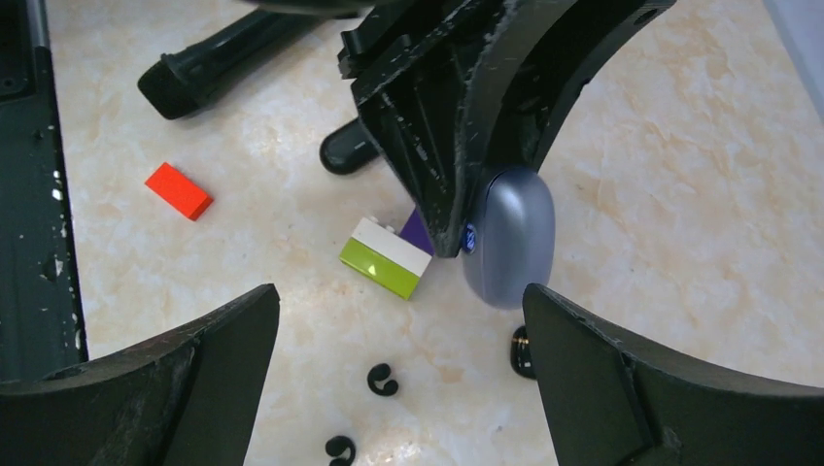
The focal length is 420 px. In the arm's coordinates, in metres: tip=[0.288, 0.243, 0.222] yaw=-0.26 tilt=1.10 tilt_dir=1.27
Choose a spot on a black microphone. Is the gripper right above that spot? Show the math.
Black microphone: at (195, 73)
Going straight down, the gripper lands at: (384, 317)
Error right in the picture ~ -0.161 m
Error up in the picture ~ 0.194 m
Picture right, in the arm's axes = (cos(yaw), sin(yaw)) = (cos(-0.26), sin(-0.26)) = (0.966, -0.257)
Picture up, in the arm's axes = (-sin(yaw), cos(yaw)) = (0.257, 0.966)
Move = error right * picture right + error up * picture up = -0.161 * (0.966, -0.257) + 0.194 * (0.257, 0.966) = (-0.106, 0.229) m
Target = tip + move = (0.288, 0.243) + (-0.106, 0.229) = (0.182, 0.472) m
Length of the move = sqrt((-0.106)**2 + 0.229**2) = 0.252 m
Lined up (within 0.02 m)? 0.252 >= 0.02, so no
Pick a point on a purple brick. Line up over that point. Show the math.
Purple brick: at (413, 233)
Going straight down, the gripper lands at: (384, 317)
Error right in the picture ~ 0.020 m
Error up in the picture ~ 0.064 m
Picture right, in the arm's axes = (cos(yaw), sin(yaw)) = (cos(-0.26), sin(-0.26)) = (0.966, -0.257)
Picture up, in the arm's axes = (-sin(yaw), cos(yaw)) = (0.257, 0.966)
Move = error right * picture right + error up * picture up = 0.020 * (0.966, -0.257) + 0.064 * (0.257, 0.966) = (0.036, 0.057) m
Target = tip + move = (0.288, 0.243) + (0.036, 0.057) = (0.324, 0.300) m
Length of the move = sqrt(0.036**2 + 0.057**2) = 0.067 m
Lined up before moving (within 0.02 m)? 0.067 >= 0.02, so no
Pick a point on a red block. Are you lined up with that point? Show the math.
Red block: at (173, 186)
Going straight down, the gripper lands at: (384, 317)
Error right in the picture ~ -0.180 m
Error up in the picture ~ 0.105 m
Picture right, in the arm's axes = (cos(yaw), sin(yaw)) = (cos(-0.26), sin(-0.26)) = (0.966, -0.257)
Picture up, in the arm's axes = (-sin(yaw), cos(yaw)) = (0.257, 0.966)
Move = error right * picture right + error up * picture up = -0.180 * (0.966, -0.257) + 0.105 * (0.257, 0.966) = (-0.147, 0.148) m
Target = tip + move = (0.288, 0.243) + (-0.147, 0.148) = (0.141, 0.391) m
Length of the move = sqrt((-0.147)**2 + 0.148**2) = 0.209 m
Lined up (within 0.02 m)? 0.209 >= 0.02, so no
